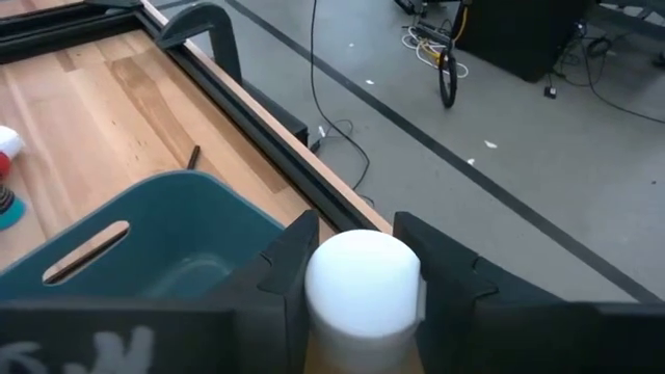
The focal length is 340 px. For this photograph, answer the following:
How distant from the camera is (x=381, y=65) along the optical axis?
6.454 feet

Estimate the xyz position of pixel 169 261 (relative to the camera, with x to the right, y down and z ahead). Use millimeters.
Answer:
(-113, 51, 236)

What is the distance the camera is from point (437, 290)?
72mm

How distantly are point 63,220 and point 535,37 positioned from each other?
2.214 metres

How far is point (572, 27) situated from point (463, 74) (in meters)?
0.542

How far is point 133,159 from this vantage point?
31.0cm

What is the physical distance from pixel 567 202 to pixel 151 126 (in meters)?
1.595

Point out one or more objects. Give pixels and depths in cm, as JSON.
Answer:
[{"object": "white cap", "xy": [363, 281], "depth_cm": 7.4}]

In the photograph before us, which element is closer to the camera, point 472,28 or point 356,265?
point 356,265

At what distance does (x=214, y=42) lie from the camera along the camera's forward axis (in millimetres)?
436

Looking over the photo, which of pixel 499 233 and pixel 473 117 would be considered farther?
pixel 473 117

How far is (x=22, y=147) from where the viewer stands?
30.5cm

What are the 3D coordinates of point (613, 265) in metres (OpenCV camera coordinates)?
(1.051, 0.284, 1.231)

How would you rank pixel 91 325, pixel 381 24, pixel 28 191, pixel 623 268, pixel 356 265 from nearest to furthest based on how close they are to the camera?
pixel 91 325 → pixel 356 265 → pixel 28 191 → pixel 623 268 → pixel 381 24

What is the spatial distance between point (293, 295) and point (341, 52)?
215.2cm

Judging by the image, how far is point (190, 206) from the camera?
21.5 centimetres

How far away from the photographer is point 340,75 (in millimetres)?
1882

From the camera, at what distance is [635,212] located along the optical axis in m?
1.392
